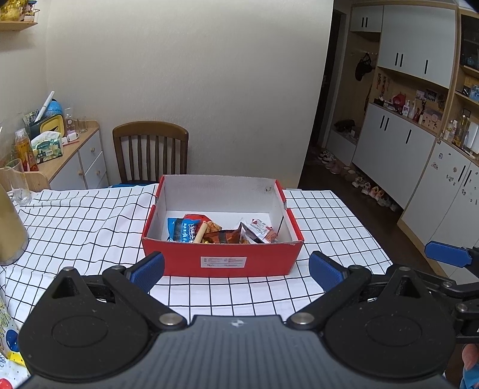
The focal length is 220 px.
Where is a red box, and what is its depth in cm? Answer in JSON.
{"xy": [223, 263], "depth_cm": 39.0}
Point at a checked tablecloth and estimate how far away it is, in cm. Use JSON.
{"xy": [90, 227], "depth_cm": 47.5}
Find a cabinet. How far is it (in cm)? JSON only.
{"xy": [75, 156], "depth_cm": 77.7}
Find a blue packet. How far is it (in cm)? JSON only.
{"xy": [183, 229], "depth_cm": 42.9}
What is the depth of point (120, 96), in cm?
98.7
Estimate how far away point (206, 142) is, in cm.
126.0
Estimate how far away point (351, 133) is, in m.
2.542
